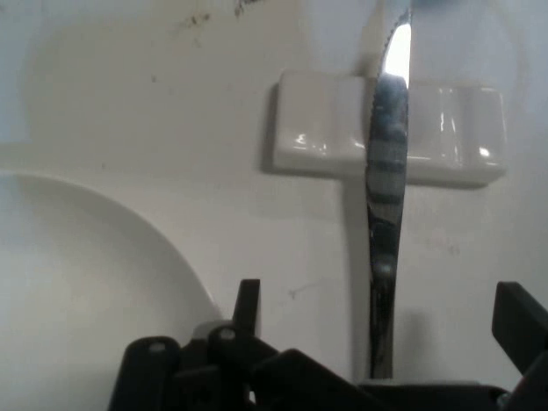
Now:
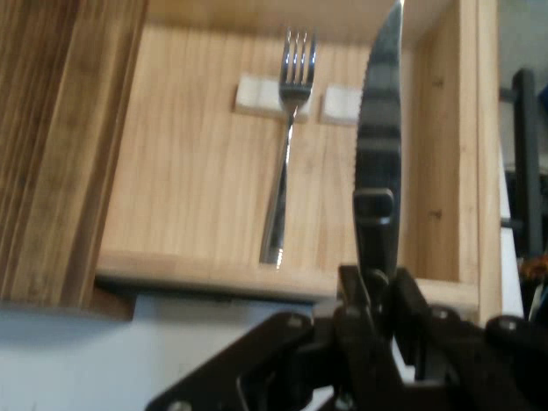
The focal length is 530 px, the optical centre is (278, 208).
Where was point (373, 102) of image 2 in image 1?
moved
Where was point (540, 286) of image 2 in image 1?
out of view
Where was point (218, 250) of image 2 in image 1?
out of view
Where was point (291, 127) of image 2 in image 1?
out of view
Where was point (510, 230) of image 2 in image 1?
out of view
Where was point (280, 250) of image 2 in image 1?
out of view
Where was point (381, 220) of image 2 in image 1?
moved
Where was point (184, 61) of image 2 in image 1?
out of view
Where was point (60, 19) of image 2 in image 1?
out of view
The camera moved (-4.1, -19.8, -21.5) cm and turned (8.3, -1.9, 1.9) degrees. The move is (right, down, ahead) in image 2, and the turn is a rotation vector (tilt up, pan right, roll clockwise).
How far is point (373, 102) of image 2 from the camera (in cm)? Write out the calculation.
Match in image 1: it moved, so can't triangulate
Depth by eye ~ 17.0 cm
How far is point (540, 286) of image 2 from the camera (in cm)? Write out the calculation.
Match in image 1: out of view, so can't triangulate
Depth by eye ~ 79.1 cm
